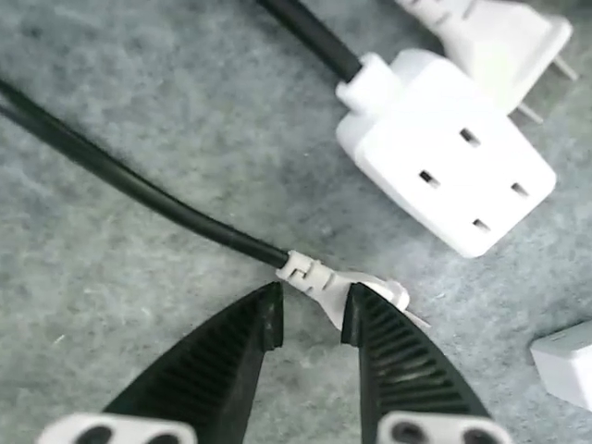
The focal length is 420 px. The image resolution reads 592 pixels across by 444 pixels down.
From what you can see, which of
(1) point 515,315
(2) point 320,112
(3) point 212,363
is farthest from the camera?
(1) point 515,315

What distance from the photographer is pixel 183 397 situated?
0.275 ft

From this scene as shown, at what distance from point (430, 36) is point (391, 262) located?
3.13 inches

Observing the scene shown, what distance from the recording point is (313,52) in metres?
0.106

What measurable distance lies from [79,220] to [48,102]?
33mm

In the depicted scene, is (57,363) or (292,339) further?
(292,339)

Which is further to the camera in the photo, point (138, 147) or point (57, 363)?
point (57, 363)

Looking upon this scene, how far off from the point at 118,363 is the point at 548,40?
16.9 cm

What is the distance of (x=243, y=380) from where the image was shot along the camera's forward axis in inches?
3.81

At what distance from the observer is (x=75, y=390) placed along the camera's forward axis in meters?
0.146

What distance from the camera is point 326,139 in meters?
0.127

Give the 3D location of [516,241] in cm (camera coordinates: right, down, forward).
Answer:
(9.1, 1.0, 17.1)

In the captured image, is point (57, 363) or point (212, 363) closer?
point (212, 363)

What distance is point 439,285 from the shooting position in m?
0.172

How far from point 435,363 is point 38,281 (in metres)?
0.109

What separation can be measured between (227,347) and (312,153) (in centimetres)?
6.2

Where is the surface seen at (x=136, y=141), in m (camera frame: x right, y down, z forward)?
(-0.040, -0.020, 0.109)

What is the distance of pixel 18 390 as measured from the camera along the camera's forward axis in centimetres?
13.9

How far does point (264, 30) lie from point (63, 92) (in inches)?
1.96

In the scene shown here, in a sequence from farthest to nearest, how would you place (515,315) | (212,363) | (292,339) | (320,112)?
1. (515,315)
2. (292,339)
3. (320,112)
4. (212,363)

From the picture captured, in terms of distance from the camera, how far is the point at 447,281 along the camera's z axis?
0.565ft

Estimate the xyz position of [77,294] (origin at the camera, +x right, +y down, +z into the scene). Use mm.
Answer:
(-65, 23, 128)

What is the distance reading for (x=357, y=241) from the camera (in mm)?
151
